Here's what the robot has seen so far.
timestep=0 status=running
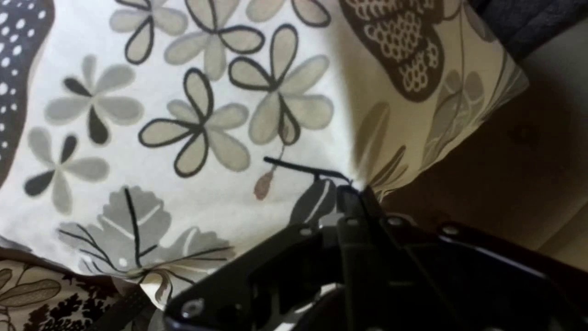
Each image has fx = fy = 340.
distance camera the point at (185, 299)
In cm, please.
8.9 centimeters
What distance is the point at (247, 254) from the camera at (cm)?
10.8 centimeters
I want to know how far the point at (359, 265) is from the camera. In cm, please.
9.5 centimeters
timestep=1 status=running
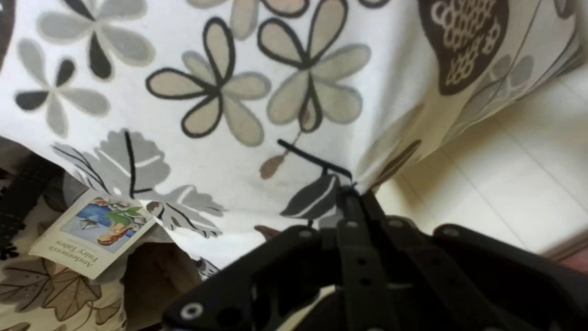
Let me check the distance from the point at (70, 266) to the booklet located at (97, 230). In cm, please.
10.2 centimeters
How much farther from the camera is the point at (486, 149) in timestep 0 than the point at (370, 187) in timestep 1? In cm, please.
31.9 centimeters
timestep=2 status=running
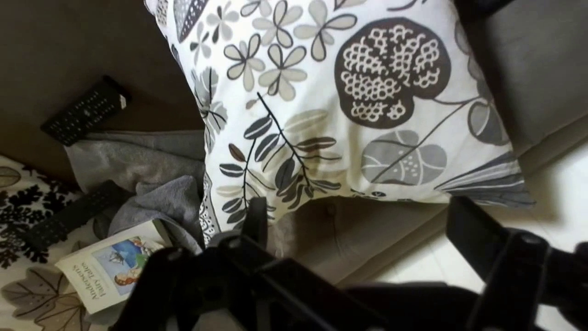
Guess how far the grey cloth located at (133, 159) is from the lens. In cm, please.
65.7 centimeters
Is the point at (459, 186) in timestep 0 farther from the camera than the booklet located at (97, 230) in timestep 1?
no
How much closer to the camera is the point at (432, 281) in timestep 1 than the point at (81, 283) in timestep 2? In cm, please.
57.3 centimeters
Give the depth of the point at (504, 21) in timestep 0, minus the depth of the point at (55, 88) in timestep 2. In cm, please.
-12.6 centimeters
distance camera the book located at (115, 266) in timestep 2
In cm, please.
65.5 centimeters
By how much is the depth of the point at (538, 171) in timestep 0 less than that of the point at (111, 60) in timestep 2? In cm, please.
8.9 centimeters
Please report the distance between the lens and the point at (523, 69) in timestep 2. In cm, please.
45.3 centimeters
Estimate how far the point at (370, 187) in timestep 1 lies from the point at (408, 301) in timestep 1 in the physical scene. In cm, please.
7.6 centimeters
